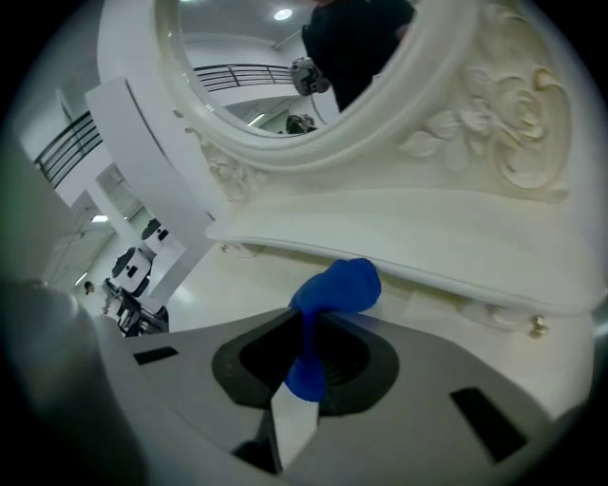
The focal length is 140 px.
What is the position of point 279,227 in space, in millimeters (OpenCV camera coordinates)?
(-41, -21, 221)

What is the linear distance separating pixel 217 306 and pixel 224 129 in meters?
0.383

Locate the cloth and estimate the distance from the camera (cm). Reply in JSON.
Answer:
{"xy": [335, 290], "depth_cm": 10.1}

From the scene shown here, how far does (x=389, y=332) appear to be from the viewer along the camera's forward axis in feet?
0.213

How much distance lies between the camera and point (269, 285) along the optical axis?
0.269 m

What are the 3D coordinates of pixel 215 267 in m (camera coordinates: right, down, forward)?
(-0.286, 0.083, 0.404)

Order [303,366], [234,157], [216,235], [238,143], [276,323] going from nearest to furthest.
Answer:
[276,323]
[303,366]
[238,143]
[234,157]
[216,235]

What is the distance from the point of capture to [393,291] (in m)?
0.170

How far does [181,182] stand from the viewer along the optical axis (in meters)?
0.640

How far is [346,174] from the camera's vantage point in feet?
0.632

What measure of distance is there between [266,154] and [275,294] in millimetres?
245

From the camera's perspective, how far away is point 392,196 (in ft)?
0.549

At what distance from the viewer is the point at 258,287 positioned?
0.276 metres

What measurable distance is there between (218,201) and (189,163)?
0.702ft

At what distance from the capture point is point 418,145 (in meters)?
0.116

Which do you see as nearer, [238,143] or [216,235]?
[238,143]

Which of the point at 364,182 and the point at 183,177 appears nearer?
the point at 364,182

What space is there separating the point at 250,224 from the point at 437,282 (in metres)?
0.294
